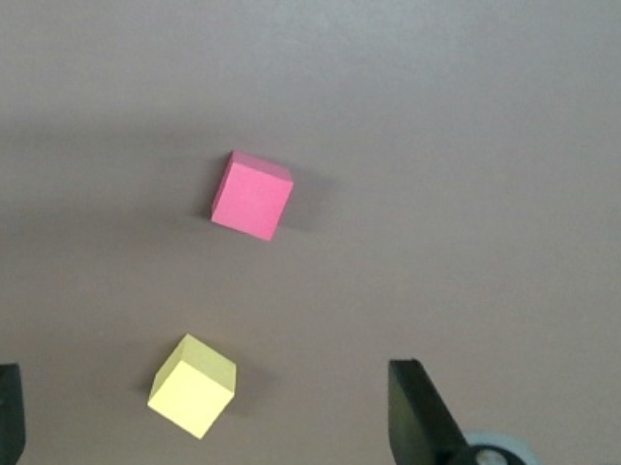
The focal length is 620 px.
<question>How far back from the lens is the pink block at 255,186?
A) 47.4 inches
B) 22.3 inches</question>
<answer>B)</answer>
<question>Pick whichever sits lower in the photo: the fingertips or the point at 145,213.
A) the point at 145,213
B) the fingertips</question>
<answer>B)</answer>
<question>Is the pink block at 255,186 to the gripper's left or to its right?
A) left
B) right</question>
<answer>B)</answer>
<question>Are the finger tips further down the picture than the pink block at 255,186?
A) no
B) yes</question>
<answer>B)</answer>
